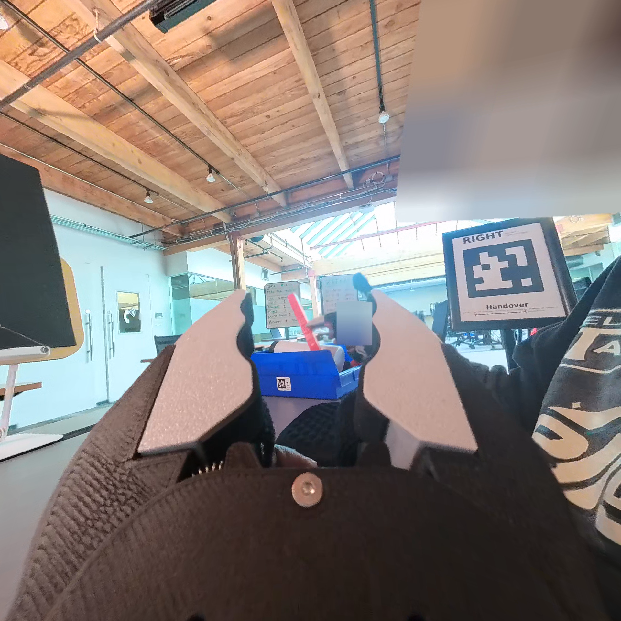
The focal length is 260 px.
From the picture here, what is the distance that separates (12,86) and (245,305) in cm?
390.8

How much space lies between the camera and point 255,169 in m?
3.791

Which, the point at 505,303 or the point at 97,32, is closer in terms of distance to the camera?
the point at 505,303

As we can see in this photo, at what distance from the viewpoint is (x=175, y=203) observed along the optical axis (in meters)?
4.797

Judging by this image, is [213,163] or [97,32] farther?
[213,163]

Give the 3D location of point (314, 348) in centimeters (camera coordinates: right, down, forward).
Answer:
(0.8, 8.4, 58.3)

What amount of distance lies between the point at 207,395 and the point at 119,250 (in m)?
6.161

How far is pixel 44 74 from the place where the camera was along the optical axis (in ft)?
6.512

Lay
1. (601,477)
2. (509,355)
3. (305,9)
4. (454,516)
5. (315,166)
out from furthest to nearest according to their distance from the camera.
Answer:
1. (315,166)
2. (305,9)
3. (509,355)
4. (601,477)
5. (454,516)

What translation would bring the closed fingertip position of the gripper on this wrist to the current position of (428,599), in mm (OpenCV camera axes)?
(18, 51, -106)

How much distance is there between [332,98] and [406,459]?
3828 mm

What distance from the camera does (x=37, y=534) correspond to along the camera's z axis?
19.4cm

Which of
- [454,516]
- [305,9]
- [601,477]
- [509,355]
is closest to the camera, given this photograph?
[454,516]

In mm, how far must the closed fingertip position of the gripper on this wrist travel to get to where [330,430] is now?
233

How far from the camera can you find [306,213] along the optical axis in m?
4.847

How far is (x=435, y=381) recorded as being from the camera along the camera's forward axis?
7.6cm

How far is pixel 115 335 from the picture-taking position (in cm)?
469.2

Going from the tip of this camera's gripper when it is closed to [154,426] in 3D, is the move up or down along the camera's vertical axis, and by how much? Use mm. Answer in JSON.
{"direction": "down", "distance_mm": 38}

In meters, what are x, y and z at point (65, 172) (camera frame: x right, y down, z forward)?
(-3.496, -1.966, 3.712)

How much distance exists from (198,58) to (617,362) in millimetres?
3472

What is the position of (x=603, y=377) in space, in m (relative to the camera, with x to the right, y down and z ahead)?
(0.243, 0.056, 0.217)

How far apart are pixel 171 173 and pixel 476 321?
15.035 ft

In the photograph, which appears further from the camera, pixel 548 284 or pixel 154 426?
pixel 548 284

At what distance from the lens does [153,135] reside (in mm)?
3242

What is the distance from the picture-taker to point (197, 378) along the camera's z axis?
3.05 inches

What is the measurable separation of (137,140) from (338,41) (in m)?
2.617

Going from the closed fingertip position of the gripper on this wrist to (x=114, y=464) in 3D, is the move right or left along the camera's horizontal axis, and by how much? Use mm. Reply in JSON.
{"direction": "left", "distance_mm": 42}
